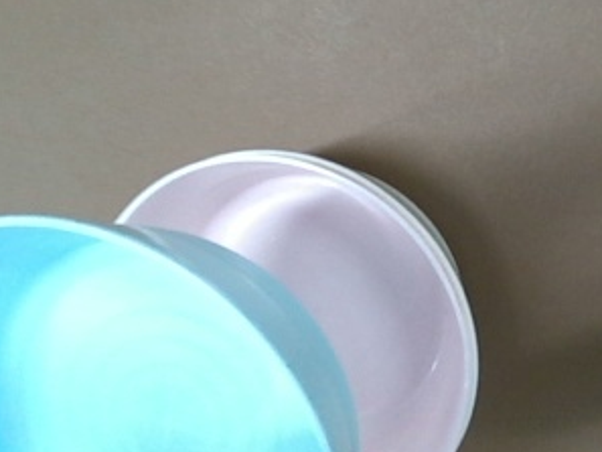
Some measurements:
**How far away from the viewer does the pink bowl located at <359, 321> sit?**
About 26.0 cm

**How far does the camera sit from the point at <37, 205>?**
About 30.7 cm

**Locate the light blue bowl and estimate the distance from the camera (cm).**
<57, 424>, 20.1 cm

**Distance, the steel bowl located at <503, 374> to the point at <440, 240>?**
Not visible

